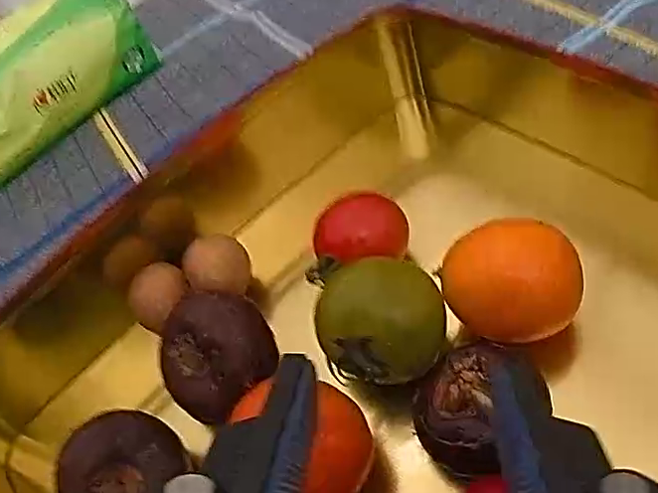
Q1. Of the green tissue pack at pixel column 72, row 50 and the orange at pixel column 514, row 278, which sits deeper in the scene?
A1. The green tissue pack.

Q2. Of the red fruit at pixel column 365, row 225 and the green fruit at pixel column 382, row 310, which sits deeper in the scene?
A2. The red fruit.

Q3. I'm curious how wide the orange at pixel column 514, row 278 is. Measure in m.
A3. About 0.040 m.

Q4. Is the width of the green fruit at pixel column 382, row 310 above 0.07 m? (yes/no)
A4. No.

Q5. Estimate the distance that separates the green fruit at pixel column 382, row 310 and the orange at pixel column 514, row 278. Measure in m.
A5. About 0.037 m.

